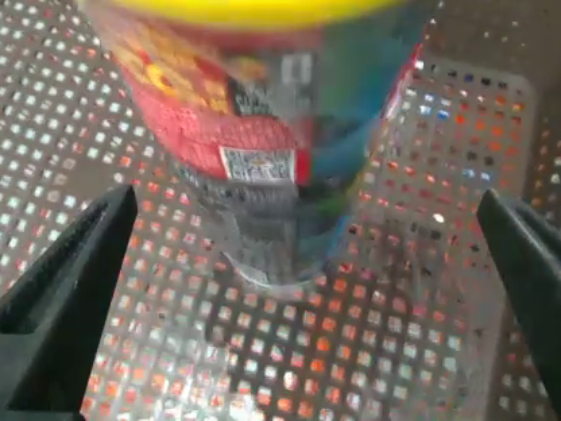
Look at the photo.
Prompt: Locate a can and estimate the distance from the camera (inches). If something is missing from the image, reply unknown.
Response: column 266, row 127, 2.7 inches

Prompt: Guess how far the point at column 374, row 196 is from the lens. Reply in plain English.
Response: Measured from the camera, the point at column 374, row 196 is 10.1 inches away.

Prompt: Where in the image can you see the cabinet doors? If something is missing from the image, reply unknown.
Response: unknown

